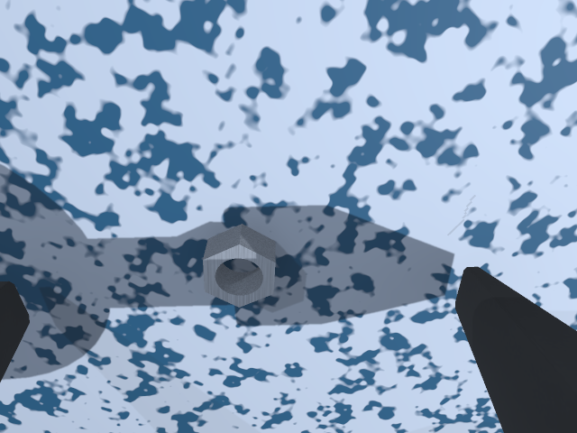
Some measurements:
In this image, the depth of the nut at (238, 281) is roughly 0.102 m.
Going straight from the surface at (109, 185) to the nut at (238, 281) covers 0.037 m.
The distance from the camera to the surface at (209, 218) is 0.097 m.
Seen from the camera, the surface at (472, 175) lies at a depth of 0.092 m.
